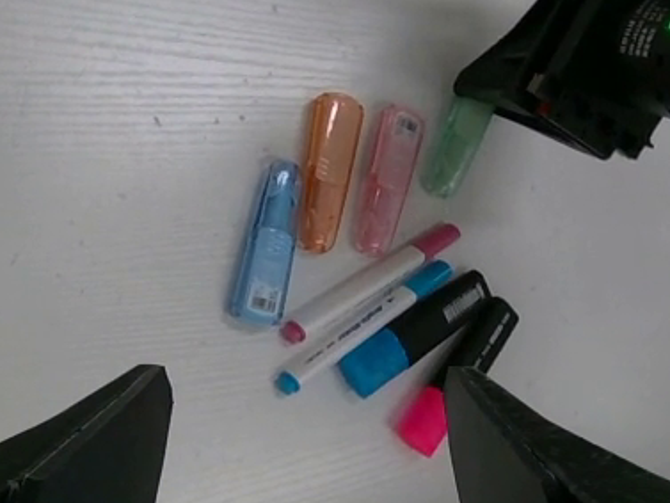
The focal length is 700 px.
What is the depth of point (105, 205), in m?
0.323
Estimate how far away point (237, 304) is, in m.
0.344
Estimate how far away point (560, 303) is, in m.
0.457
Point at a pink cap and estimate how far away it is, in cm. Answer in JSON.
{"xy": [436, 240], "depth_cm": 40.1}
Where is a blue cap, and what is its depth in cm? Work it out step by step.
Location: (381, 358)
Edge pixels: (349, 382), (401, 345)
Apparent size = √((401 - 349)² + (382 - 345)²) = 64 px
Actual size ≈ 3.5 cm
Depth = focal length · actual size / apparent size = 700 · 3.5 / 64 = 38.3 cm
